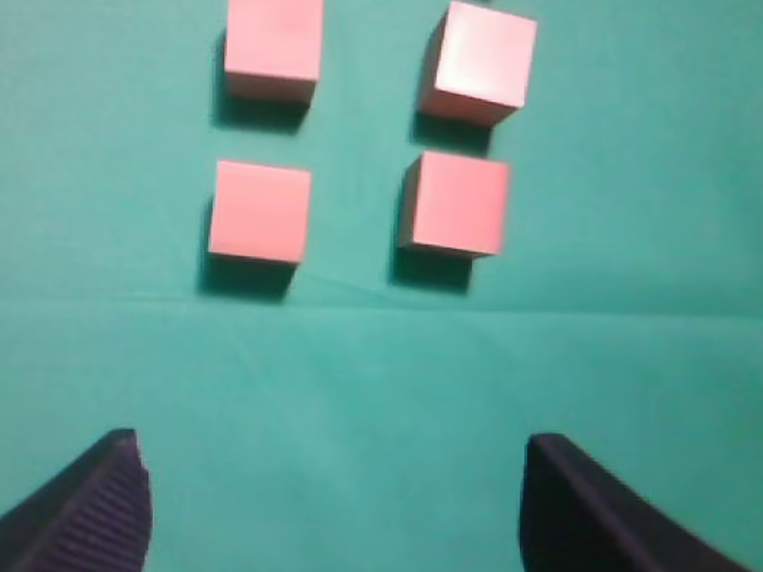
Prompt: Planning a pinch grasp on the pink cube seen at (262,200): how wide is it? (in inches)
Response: roughly 1.2in

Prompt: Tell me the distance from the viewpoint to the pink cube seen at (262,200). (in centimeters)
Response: The pink cube seen at (262,200) sits about 22.6cm away.

